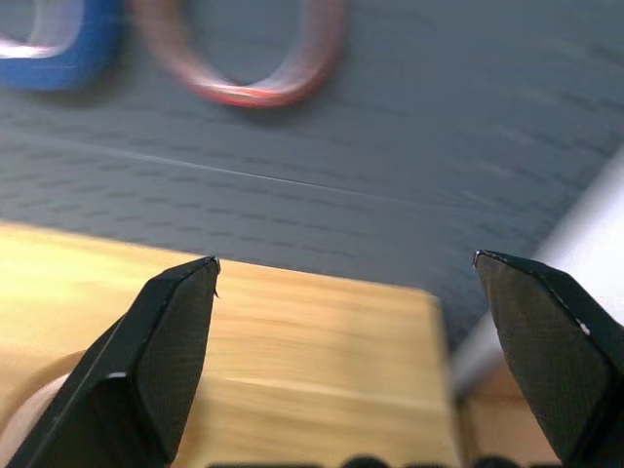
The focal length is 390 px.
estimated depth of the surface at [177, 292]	76 millimetres
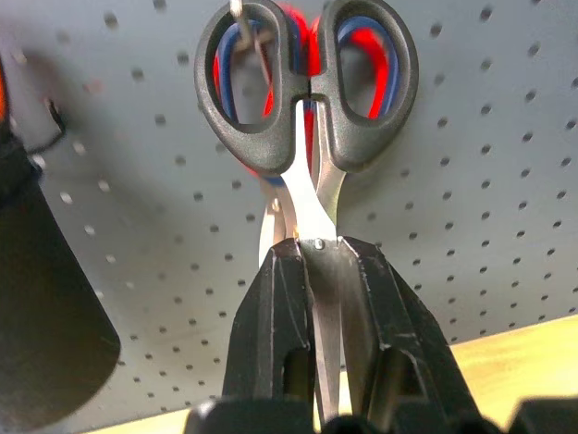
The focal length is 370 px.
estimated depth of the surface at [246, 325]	71 millimetres
